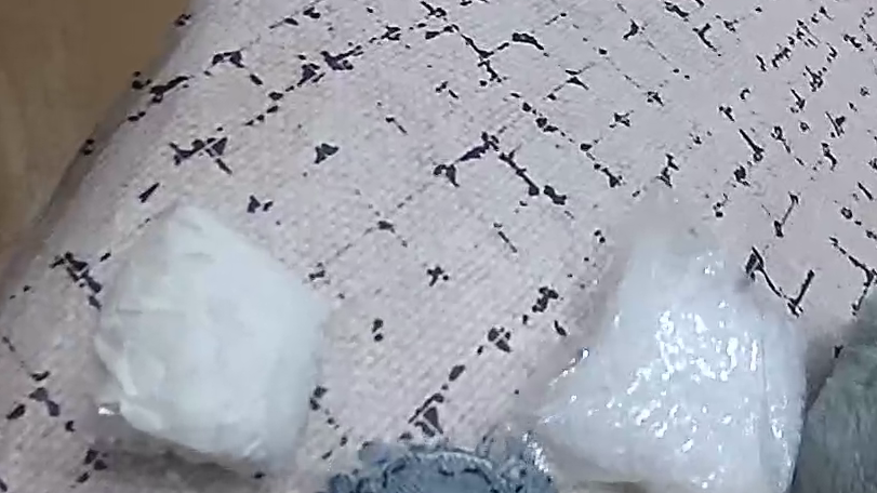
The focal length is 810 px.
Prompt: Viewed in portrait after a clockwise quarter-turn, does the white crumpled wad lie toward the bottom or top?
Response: Top

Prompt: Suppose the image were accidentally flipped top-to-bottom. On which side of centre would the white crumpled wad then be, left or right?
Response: Left

